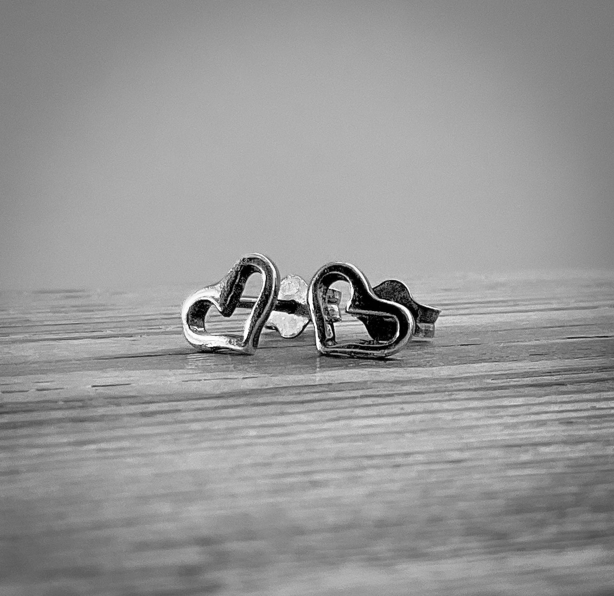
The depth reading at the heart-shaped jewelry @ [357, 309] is 10 centimetres.
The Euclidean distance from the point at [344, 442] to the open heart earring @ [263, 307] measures 2 centimetres.
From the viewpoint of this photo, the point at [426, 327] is 11 centimetres away.
